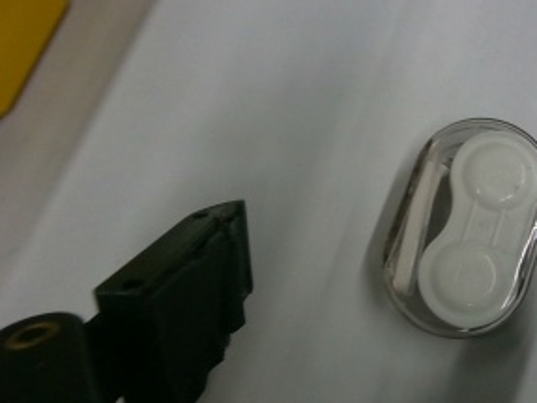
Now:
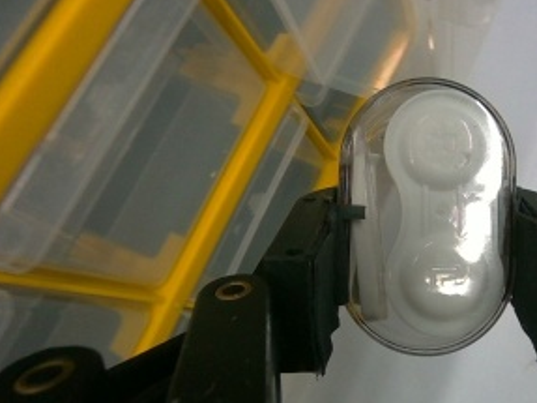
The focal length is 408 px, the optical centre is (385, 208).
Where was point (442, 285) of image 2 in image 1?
moved
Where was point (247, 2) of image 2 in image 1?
out of view
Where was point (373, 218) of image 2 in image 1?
moved
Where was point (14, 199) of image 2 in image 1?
out of view
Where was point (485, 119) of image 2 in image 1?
moved
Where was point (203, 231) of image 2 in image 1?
out of view
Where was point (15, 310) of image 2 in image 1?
out of view
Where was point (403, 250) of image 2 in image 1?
moved
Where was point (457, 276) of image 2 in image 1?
moved
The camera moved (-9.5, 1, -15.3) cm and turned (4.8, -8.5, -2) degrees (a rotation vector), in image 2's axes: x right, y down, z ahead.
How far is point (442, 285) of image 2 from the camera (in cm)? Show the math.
Same point in image 1: it moved, so can't triangulate
Estimated depth ≈ 8.0 cm
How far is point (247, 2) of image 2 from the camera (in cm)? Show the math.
Same point in image 1: out of view, so can't triangulate
Estimated depth ≈ 16.7 cm
